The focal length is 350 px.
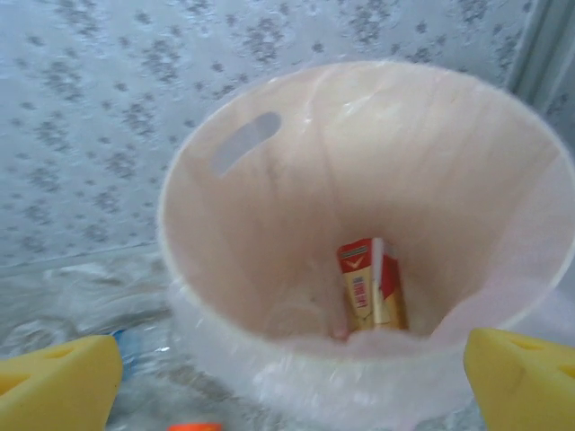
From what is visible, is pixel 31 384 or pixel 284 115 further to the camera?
pixel 284 115

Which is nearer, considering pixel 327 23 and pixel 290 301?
pixel 327 23

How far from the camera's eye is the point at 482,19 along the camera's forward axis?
1.259ft

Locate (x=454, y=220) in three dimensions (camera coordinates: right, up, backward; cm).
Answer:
(16.3, -0.4, -34.4)

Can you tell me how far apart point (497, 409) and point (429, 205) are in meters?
0.31

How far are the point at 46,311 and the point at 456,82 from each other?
25.31 inches

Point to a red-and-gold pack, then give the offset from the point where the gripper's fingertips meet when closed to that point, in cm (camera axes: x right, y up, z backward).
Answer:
[367,287], offset (9.1, -4.8, -31.4)

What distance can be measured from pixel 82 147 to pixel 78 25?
0.535ft

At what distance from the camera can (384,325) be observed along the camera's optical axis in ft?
1.27

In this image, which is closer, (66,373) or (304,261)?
(66,373)

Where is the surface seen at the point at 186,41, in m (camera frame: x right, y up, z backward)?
(-0.110, 0.187, -0.374)

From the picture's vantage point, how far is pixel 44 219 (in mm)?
559

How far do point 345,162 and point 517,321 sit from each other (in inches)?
9.65

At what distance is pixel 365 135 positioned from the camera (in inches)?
13.88

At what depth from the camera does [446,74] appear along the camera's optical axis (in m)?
0.28

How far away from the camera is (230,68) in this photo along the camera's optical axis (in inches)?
15.79

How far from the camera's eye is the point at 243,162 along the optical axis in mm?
334

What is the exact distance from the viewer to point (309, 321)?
44.4cm
